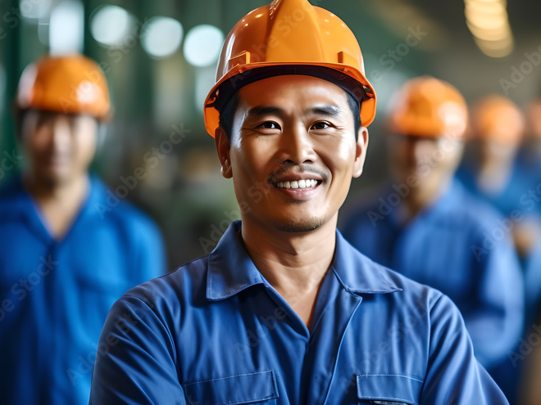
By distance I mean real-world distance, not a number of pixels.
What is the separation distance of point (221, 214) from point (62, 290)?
4.60 meters

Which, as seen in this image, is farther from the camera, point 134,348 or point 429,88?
point 429,88

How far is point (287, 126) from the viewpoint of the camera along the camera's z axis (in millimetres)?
1374

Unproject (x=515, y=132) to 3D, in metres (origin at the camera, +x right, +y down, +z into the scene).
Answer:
(1.99, -0.57, 5.88)

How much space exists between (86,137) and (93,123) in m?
0.06

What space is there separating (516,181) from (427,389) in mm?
4617

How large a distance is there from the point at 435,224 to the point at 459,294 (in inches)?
12.8

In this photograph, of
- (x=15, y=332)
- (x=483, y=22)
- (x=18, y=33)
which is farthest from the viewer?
(x=483, y=22)

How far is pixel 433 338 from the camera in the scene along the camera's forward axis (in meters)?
1.44

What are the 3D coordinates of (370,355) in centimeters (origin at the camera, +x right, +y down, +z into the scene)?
(19, 29, 141)

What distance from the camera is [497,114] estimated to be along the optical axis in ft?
18.5

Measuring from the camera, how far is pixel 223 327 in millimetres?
1432

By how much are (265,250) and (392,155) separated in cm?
201

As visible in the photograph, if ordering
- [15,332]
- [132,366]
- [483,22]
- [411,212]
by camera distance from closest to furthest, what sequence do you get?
1. [132,366]
2. [15,332]
3. [411,212]
4. [483,22]

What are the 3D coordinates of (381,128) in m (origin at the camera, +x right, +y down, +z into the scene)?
(1.47, -0.98, 9.75)

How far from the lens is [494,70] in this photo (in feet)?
29.3

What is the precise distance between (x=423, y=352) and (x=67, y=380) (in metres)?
1.51

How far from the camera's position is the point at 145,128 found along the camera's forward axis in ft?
23.9

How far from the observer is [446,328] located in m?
1.46

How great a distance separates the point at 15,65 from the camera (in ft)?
18.1

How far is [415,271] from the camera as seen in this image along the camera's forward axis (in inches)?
117

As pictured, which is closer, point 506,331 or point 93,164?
point 506,331

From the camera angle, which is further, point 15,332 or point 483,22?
point 483,22
